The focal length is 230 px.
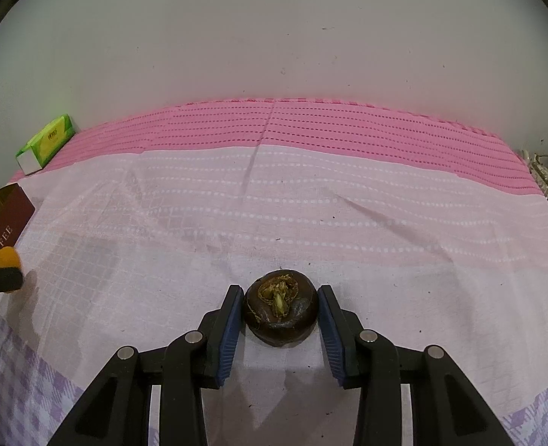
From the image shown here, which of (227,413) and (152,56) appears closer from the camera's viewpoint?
(227,413)

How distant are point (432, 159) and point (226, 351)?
0.278m

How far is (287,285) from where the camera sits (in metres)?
0.108

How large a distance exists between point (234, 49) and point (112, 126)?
0.257 meters

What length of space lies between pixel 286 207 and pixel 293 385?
11.8cm

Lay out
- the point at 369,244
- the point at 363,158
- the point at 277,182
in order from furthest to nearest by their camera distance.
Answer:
the point at 363,158 → the point at 277,182 → the point at 369,244

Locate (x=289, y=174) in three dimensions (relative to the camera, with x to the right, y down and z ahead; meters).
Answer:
(0.013, -0.041, 0.194)

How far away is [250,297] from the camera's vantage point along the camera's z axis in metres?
0.106

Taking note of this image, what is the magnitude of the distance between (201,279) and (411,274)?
13.0cm

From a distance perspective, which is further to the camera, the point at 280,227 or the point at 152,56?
the point at 152,56

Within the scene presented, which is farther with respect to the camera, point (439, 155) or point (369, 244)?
point (439, 155)

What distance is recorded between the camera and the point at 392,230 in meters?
0.150

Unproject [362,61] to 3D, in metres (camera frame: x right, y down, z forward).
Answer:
(0.126, -0.237, 0.262)

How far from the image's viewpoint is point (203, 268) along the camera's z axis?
13.7 centimetres

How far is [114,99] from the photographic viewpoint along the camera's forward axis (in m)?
0.317

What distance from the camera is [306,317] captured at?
0.099 m

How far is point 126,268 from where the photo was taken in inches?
5.40

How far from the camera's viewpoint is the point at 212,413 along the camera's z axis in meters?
0.081

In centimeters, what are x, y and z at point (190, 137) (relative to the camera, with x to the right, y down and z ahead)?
(-10.0, -10.2, 25.4)

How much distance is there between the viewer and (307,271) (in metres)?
0.133

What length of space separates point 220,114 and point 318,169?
179mm

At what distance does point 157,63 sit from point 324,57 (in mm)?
261

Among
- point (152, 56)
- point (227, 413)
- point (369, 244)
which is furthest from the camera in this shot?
point (152, 56)
